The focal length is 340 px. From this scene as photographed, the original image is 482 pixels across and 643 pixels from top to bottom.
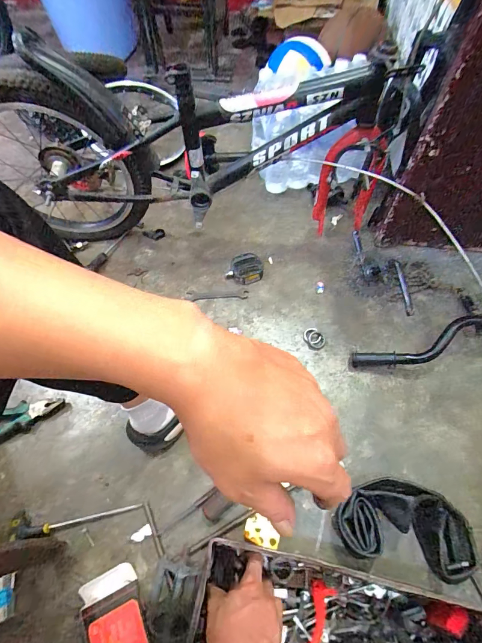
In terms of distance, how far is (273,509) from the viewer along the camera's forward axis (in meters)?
0.212

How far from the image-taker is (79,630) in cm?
51.2

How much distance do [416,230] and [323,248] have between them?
0.210 metres

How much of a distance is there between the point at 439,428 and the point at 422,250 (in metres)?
0.443

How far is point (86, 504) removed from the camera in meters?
0.586

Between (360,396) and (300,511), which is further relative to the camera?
(360,396)

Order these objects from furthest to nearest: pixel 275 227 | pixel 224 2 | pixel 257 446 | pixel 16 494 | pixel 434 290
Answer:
pixel 224 2 → pixel 275 227 → pixel 434 290 → pixel 16 494 → pixel 257 446

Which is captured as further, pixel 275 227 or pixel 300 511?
pixel 275 227

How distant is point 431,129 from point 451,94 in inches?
2.29

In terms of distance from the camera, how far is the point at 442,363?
696 millimetres

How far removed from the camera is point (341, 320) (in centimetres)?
75.4

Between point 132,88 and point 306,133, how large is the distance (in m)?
0.719

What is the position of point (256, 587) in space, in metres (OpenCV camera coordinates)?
(0.019, 0.333, 0.432)

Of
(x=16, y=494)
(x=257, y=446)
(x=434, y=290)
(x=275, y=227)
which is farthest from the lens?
(x=275, y=227)

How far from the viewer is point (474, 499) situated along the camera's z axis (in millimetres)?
578

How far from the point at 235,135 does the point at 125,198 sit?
552 millimetres

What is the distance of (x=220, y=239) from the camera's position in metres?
0.895

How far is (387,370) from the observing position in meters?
0.692

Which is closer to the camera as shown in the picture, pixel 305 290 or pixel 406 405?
pixel 406 405

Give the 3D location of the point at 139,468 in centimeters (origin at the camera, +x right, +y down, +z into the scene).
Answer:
(-18.2, 26.3, 61.7)

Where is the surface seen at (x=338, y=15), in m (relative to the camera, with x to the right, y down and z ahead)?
(0.312, -0.984, 1.108)

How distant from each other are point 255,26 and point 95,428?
4.950 ft

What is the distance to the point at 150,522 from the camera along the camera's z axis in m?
0.573
